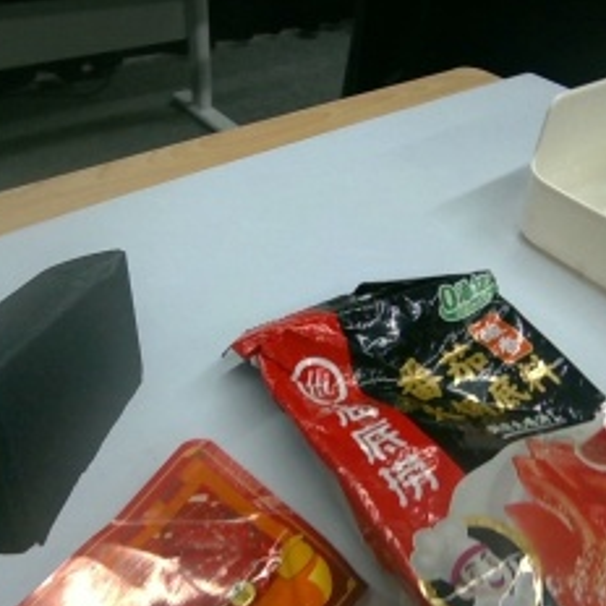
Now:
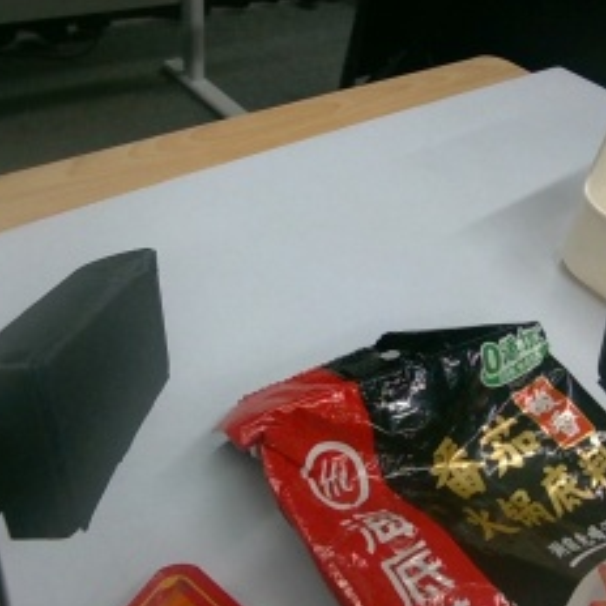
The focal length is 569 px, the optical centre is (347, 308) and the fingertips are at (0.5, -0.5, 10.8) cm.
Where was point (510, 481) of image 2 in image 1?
[463, 389]
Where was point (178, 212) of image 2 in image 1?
[183, 204]
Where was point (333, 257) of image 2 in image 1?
[320, 231]
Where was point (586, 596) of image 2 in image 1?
[511, 452]
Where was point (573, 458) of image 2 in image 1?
[515, 370]
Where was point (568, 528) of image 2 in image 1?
[507, 418]
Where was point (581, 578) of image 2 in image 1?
[509, 443]
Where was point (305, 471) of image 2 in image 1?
[295, 376]
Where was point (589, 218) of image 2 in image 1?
[538, 191]
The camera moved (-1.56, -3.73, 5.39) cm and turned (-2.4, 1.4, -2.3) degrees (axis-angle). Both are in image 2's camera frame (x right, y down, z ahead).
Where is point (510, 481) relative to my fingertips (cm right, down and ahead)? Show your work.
In image 1: (463, 389)
Lens distortion: small
Without the rotation = (463, 389) rotated by (2.4, -1.4, 2.3) degrees = (445, 369)
Shift in y = 369 - 481 = -112 px
Pixels from centre = 369 - 308 = 61 px
Depth = (focal length · move down - pixels from centre · move ahead) / shift = (569 · (-3.73) - 61 · 5.39) / (-112) = (-2122.37 - 328.79) / (-112) = -2451.16 / (-112) = 21.9 cm
Right of the camera = (x - centre x) · depth / focal length = (510 - 347) · 21.9 / 569 = 6.3 cm
Down from the camera = (y - centre y) · depth / focal length = (481 - 308) · 21.9 / 569 = 6.7 cm
From the fingertips = (right, down, depth) - fingertips = (6.3, 6.7, 21.9) - (0.5, -0.5, 10.8) = (5.8, 7.2, 11.1) cm
Would the fingertips close on that exact spot? no
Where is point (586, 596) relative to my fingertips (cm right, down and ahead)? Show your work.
In image 1: (511, 452)
Lens distortion: small
Without the rotation = (511, 452) rotated by (2.4, -1.4, 2.3) degrees = (489, 432)
Shift in y = 432 - 596 = -164 px
Pixels from centre = 432 - 308 = 124 px
Depth = (focal length · move down - pixels from centre · move ahead) / shift = (569 · (-3.73) - 124 · 5.39) / (-164) = (-2122.37 - 668.36) / (-164) = -2790.73 / (-164) = 17.0 cm
Right of the camera = (x - centre x) · depth / focal length = (586 - 347) · 17.0 / 569 = 7.1 cm
Down from the camera = (y - centre y) · depth / focal length = (596 - 308) · 17.0 / 569 = 8.6 cm
From the fingertips = (right, down, depth) - fingertips = (7.1, 8.6, 17.0) - (0.5, -0.5, 10.8) = (6.6, 9.1, 6.2) cm
Would the fingertips close on that exact spot? no
